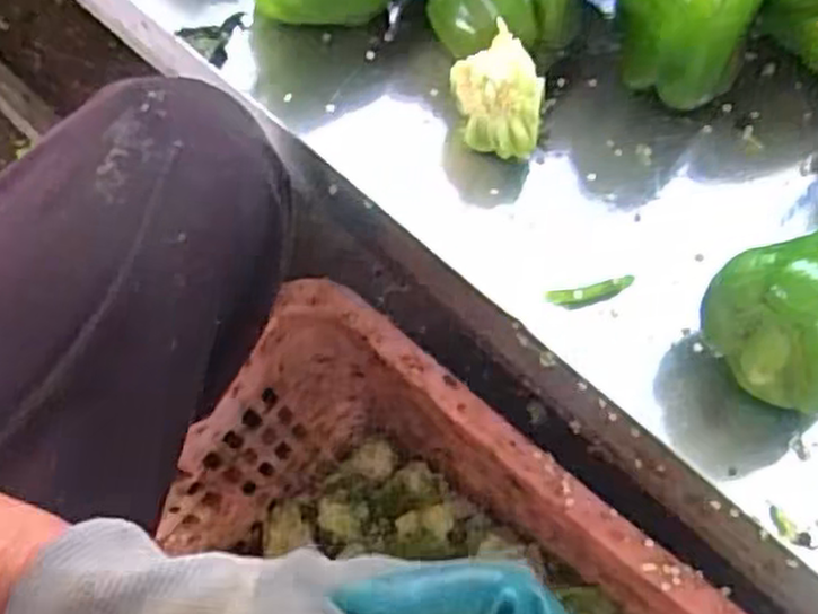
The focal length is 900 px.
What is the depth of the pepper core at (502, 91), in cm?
45.0
